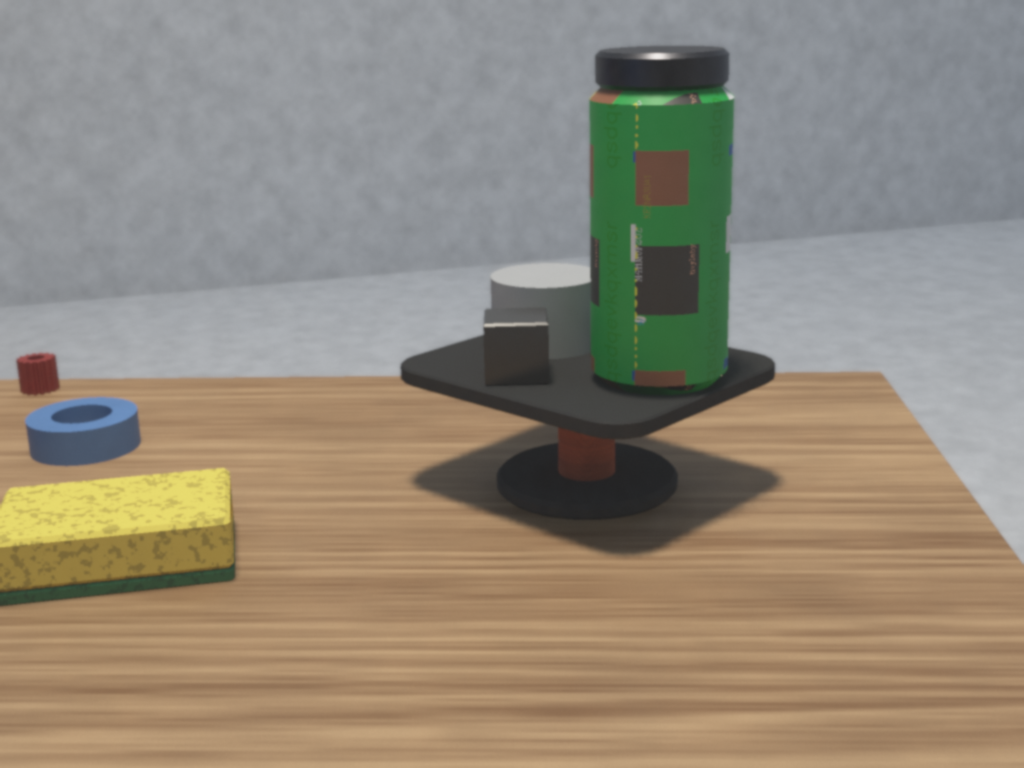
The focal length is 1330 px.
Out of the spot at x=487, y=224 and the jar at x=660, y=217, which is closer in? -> The jar at x=660, y=217.
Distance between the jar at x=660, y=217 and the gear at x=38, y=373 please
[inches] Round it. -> Around 17 in.
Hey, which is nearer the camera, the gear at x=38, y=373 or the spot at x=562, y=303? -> The spot at x=562, y=303.
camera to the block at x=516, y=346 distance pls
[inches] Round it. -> Around 23 in.
